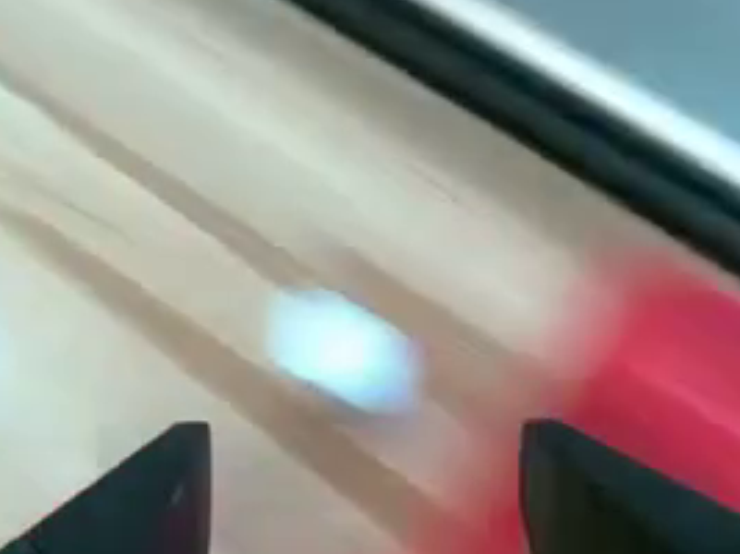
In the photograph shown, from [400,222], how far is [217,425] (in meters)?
0.099

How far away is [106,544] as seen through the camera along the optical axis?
0.231 ft

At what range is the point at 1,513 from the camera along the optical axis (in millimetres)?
301

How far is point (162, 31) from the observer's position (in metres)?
0.371

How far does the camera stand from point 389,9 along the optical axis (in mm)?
364

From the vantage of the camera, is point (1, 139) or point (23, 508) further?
point (1, 139)

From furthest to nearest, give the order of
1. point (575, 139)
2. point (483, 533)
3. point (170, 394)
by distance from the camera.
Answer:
point (575, 139), point (170, 394), point (483, 533)

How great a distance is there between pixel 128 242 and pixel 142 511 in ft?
0.890

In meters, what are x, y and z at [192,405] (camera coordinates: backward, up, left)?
(-0.312, -0.046, 0.063)

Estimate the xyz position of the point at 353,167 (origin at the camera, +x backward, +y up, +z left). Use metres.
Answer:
(-0.343, 0.041, 0.007)

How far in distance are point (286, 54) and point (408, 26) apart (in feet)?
0.163

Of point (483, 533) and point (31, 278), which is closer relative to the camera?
point (483, 533)

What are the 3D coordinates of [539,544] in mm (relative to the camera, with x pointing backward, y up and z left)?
(-99, -29, -18)

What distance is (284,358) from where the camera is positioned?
12.48 inches

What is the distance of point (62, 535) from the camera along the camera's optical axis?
0.236 ft

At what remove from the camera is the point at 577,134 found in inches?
13.41

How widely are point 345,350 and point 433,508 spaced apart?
6.2 cm

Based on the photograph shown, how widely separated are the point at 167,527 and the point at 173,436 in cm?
2.2

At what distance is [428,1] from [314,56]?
5.1 centimetres

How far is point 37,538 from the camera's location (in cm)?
7.1

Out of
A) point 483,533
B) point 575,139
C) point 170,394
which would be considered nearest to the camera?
point 483,533

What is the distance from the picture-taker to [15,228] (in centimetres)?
34.1
